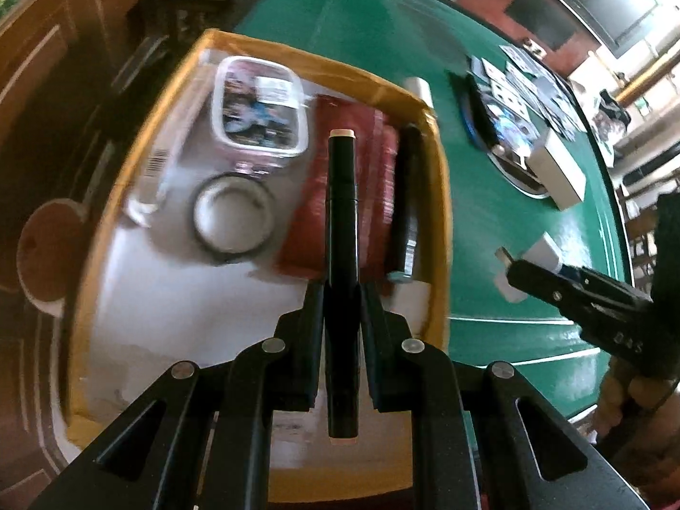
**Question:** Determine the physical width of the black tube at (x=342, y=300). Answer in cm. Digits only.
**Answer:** 1.3

